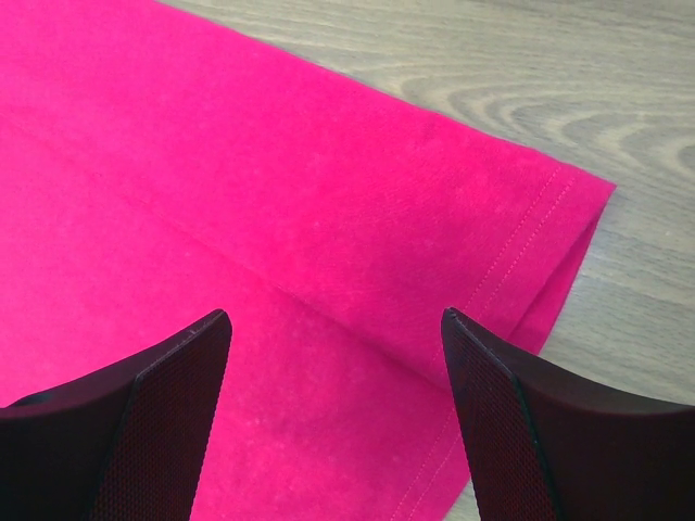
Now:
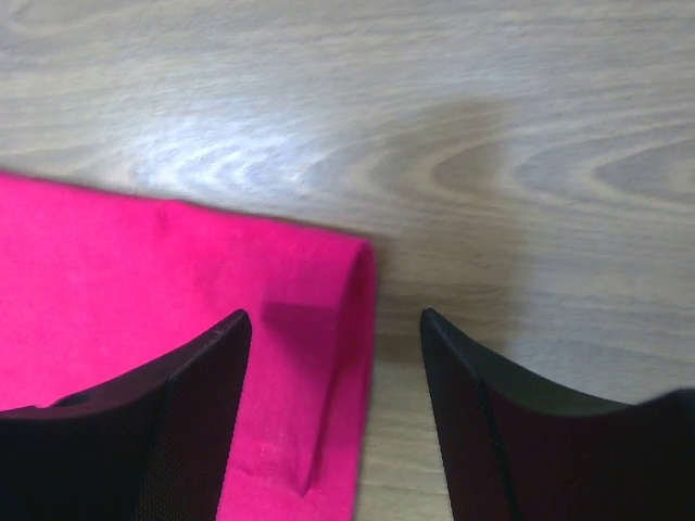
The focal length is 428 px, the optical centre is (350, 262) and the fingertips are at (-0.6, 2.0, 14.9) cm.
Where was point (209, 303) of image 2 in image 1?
[442, 206]
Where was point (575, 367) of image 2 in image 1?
out of view
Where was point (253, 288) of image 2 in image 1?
[488, 201]
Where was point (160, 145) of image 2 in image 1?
[443, 70]
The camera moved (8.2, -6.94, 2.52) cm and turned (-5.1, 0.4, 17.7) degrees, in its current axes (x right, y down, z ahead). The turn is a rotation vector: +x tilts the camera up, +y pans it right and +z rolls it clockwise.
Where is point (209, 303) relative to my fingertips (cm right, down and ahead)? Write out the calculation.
In image 1: (442, 206)
Lens distortion: small
Corrected for the turn = (442, 206) rotated by (5.1, -0.4, -17.7) degrees = (413, 142)
Parallax in x = 413 - 209 = 204 px
Pixels from centre = 413 - 350 = 63 px
Depth = (focal length * move right - pixels from centre * move ahead) / parallax = (428 * 8.2 - 63 * 2.52) / 204 = (3509.6 - 158.76) / 204 = 3350.84 / 204 = 16.4 cm
Right of the camera = (x - centre x) * depth / focal length = (209 - 350) * 16.4 / 428 = -5.4 cm
Down from the camera = (y - centre y) * depth / focal length = (303 - 262) * 16.4 / 428 = 1.6 cm
Offset = (right, down, depth) - fingertips = (-5.4, 1.6, 16.4) - (-0.6, 2.0, 14.9) = (-4.8, -0.4, 1.5) cm
Between the fingers? maybe
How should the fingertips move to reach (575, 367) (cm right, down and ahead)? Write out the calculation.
In image 1: out of view, so can't triangulate
Depth by eye ≈ 14.5 cm
Right of the camera = (x - centre x) * depth / focal length = (575 - 350) * 14.5 / 428 = 7.6 cm
Down from the camera = (y - centre y) * depth / focal length = (367 - 262) * 14.5 / 428 = 3.6 cm
Offset = (right, down, depth) - fingertips = (7.6, 3.6, 14.5) - (-0.6, 2.0, 14.9) = (8.2, 1.6, -0.4) cm
Between the fingers? no
